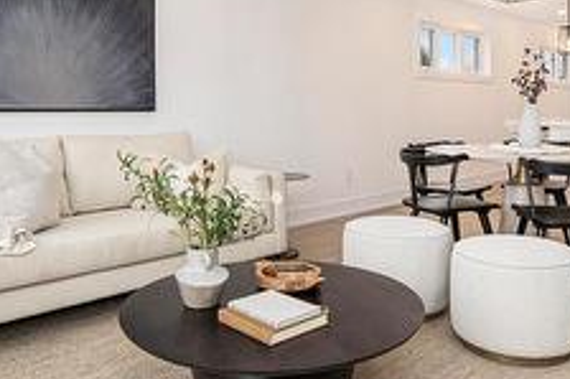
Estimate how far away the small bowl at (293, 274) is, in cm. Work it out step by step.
Opposite edges: (255, 277), (323, 277)
True size ≈ 25.3 cm
Size in the image = 323 - 255 = 68 px
Focal length ≈ 560 px
Depth = focal length × true size / size in the image = 560 × 25.3 / 68 = 208.4 cm
